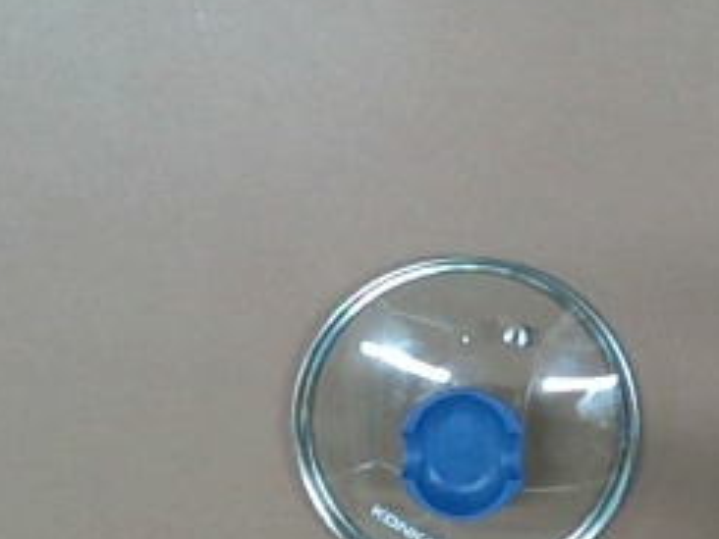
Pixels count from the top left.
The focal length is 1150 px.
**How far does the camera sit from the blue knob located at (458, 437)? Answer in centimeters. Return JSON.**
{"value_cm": 51.4}

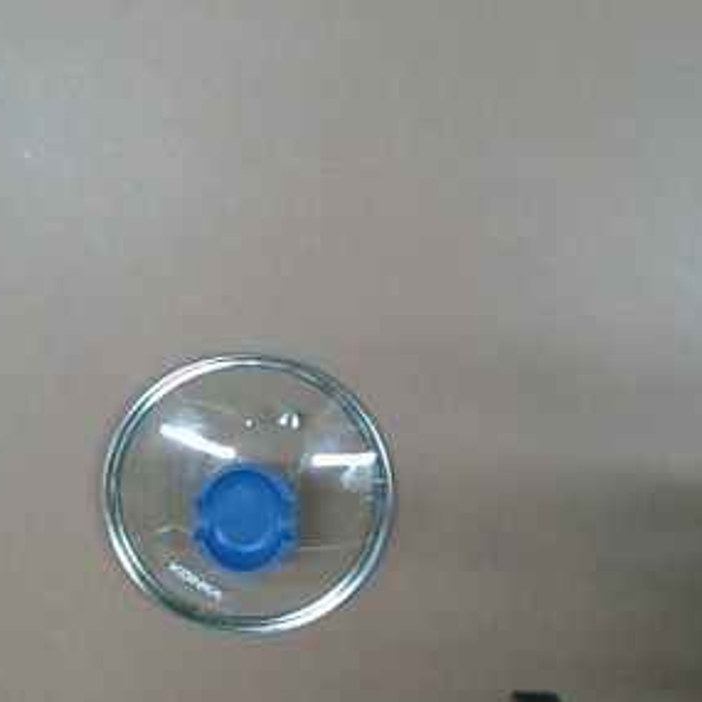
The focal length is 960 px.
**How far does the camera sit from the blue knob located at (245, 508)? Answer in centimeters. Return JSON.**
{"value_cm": 51.8}

